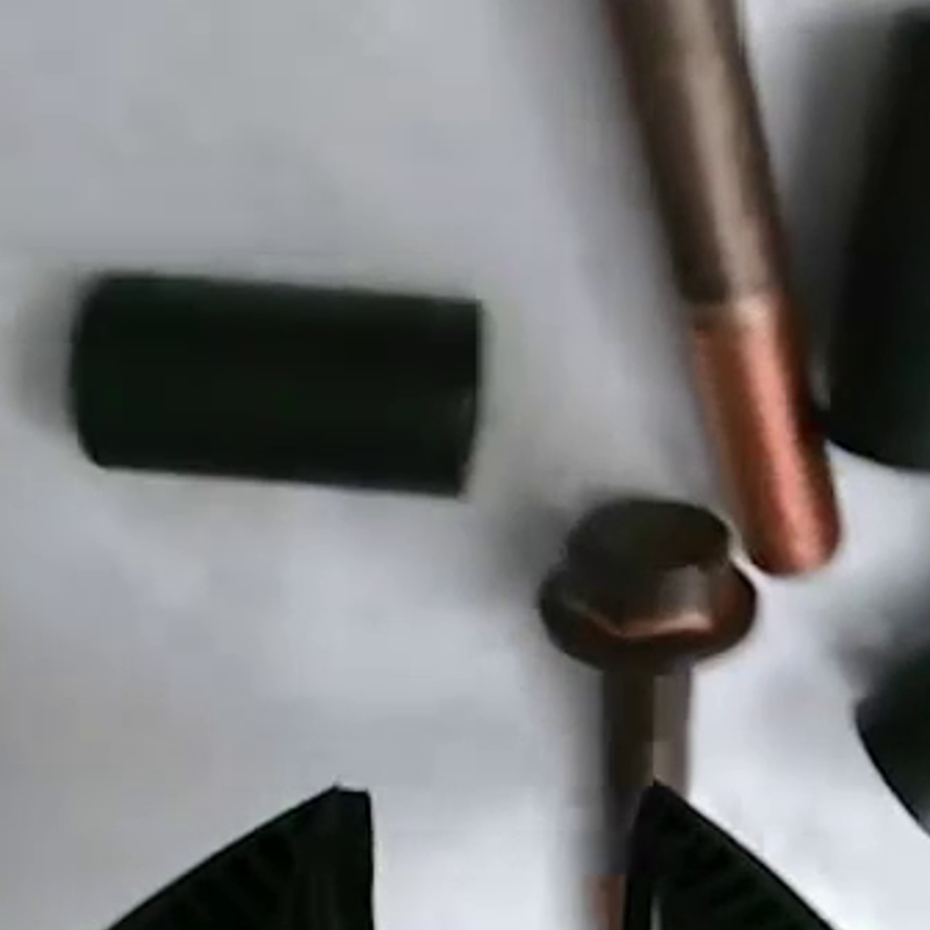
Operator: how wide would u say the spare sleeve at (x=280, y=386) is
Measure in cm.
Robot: 1.8 cm
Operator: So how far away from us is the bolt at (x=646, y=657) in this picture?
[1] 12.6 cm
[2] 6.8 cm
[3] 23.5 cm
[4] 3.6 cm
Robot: 1
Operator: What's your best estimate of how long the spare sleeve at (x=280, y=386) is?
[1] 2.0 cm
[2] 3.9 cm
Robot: 2
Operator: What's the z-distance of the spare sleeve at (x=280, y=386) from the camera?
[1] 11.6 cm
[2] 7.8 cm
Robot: 1
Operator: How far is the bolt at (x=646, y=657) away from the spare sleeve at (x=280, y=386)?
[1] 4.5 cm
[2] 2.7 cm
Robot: 1
